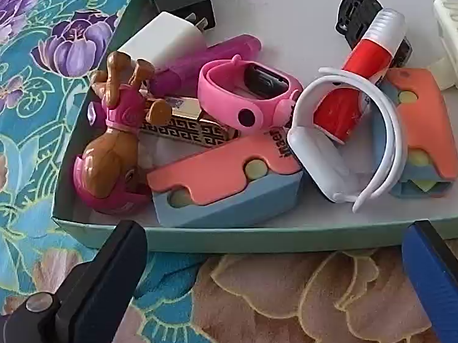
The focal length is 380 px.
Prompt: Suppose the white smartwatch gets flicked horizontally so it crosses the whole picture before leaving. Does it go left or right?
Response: Left

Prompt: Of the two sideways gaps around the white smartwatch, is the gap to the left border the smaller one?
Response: No

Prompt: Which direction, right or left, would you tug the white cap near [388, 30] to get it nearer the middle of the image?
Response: Left

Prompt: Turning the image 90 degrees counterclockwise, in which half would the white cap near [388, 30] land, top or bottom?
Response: Top

